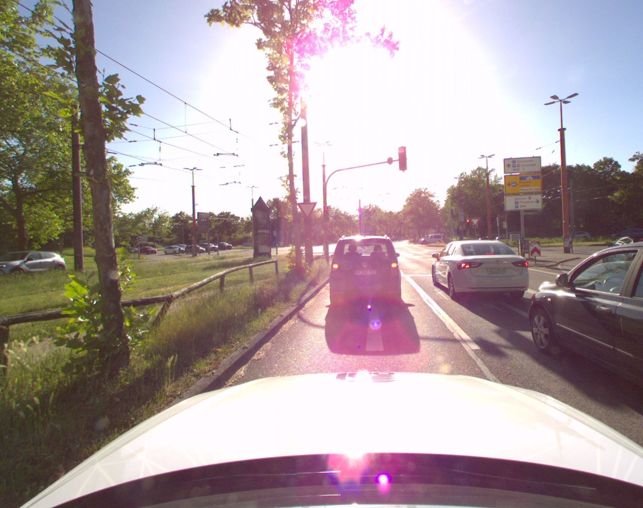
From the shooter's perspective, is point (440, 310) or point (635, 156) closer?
point (440, 310)

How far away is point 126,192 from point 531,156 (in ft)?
103

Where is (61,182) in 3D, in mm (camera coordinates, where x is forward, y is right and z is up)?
(30263, -20179, 5583)

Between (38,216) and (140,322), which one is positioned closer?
(140,322)

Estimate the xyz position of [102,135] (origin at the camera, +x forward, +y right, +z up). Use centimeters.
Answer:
(388, -222, 121)

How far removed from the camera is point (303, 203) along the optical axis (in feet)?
48.5

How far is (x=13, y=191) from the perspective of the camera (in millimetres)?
28849

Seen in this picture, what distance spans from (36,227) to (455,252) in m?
39.6

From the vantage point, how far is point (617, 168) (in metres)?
58.1

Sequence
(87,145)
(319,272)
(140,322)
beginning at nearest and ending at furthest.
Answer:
1. (87,145)
2. (140,322)
3. (319,272)

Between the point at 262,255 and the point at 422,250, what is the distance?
20779 mm

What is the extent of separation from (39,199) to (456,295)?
36413mm

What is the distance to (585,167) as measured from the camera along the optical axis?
63.7 m

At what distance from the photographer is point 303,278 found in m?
12.5

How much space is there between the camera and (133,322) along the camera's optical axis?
13.5 ft

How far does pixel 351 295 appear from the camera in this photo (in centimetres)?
847

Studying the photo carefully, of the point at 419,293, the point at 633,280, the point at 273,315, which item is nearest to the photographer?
the point at 633,280

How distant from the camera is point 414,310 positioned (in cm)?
747

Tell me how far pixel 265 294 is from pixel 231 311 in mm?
1573

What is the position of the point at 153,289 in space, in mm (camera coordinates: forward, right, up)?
(11906, -5161, -1087)

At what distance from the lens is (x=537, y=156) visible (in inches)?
798

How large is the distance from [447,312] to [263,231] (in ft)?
82.8

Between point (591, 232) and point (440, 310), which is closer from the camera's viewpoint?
point (440, 310)
